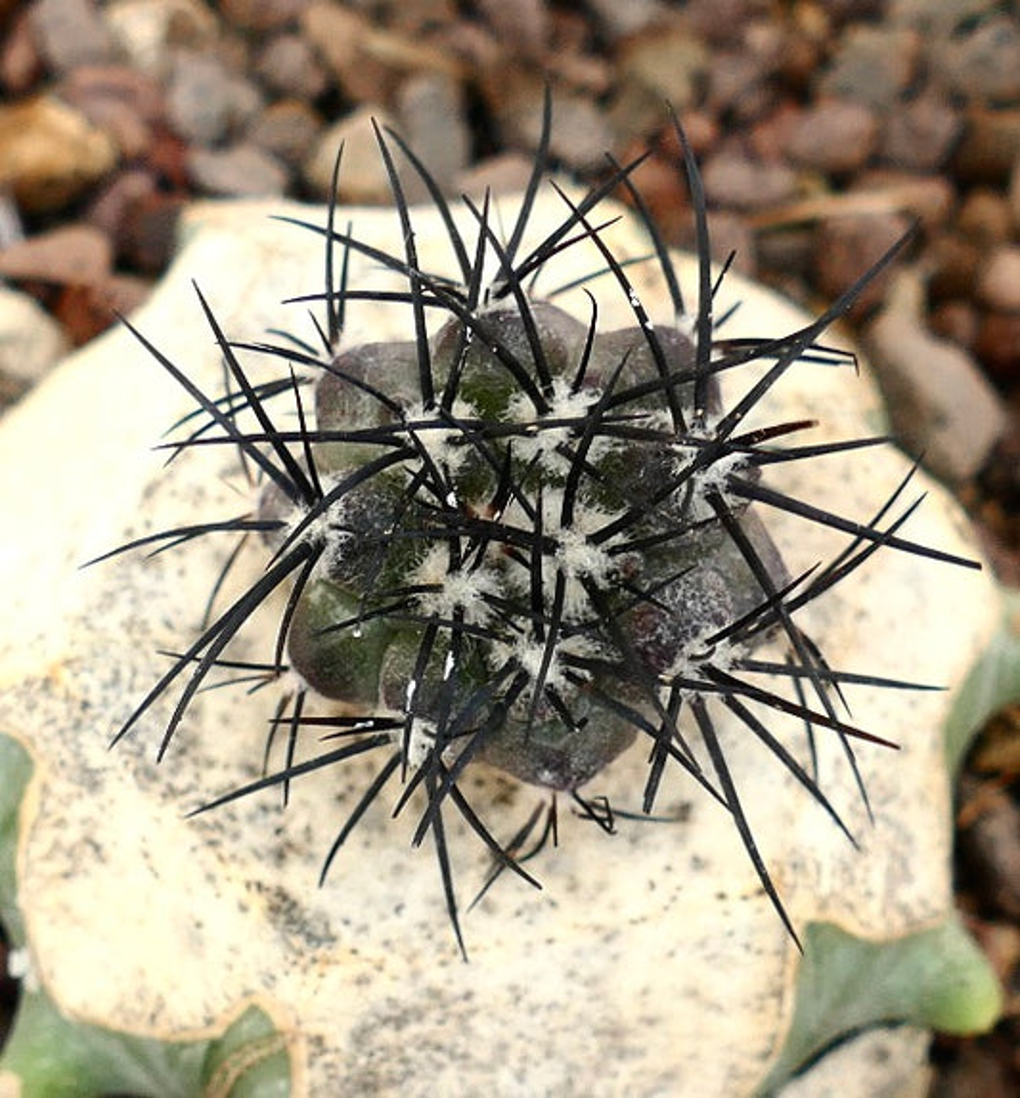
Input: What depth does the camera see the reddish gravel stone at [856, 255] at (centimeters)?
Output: Close to 23.2 centimeters.
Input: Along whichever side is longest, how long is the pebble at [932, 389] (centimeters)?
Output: That's around 2.1 centimeters.
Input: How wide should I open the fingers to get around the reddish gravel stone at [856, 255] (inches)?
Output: Approximately 0.4 inches.
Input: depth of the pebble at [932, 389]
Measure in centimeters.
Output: About 22.2 centimeters.
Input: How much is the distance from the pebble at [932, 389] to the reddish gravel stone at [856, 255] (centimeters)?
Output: About 1.9 centimeters, straight-line.
